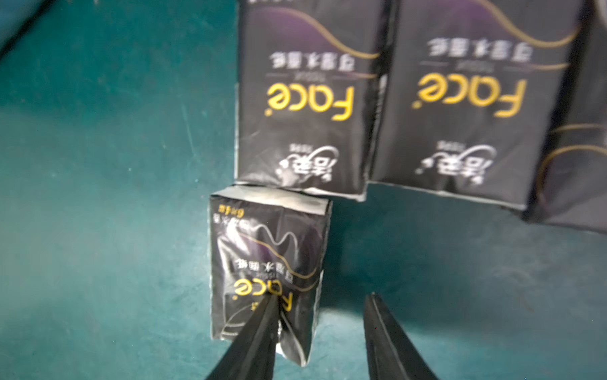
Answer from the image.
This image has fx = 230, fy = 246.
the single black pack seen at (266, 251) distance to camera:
8.3 cm
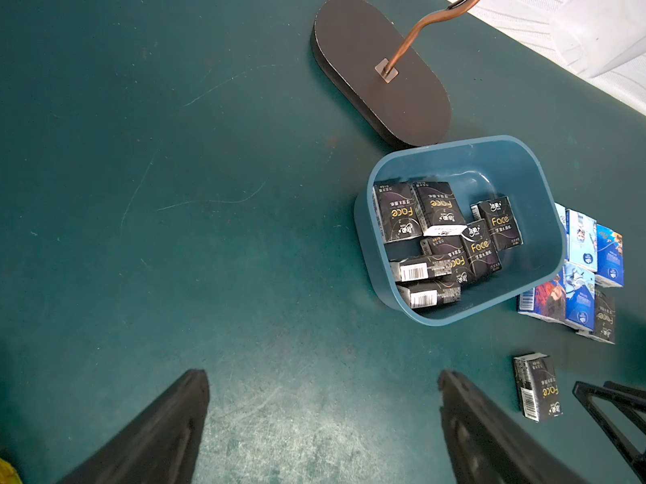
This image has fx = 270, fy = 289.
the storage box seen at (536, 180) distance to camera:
31.8 cm
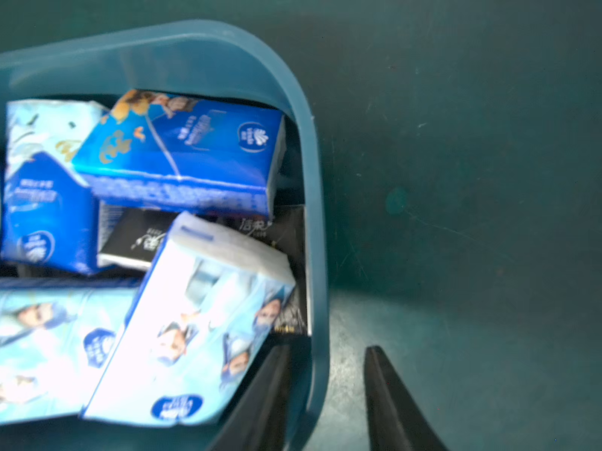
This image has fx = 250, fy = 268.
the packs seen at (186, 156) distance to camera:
10.5 cm
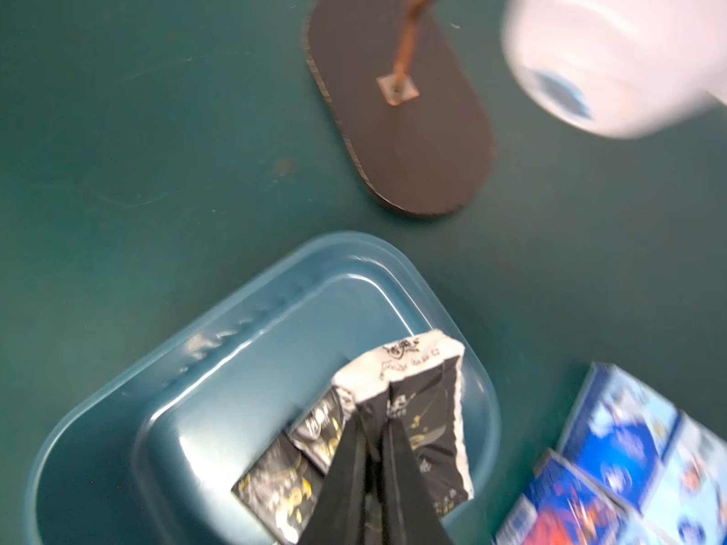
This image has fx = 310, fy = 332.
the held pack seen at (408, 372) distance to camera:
9.7 cm
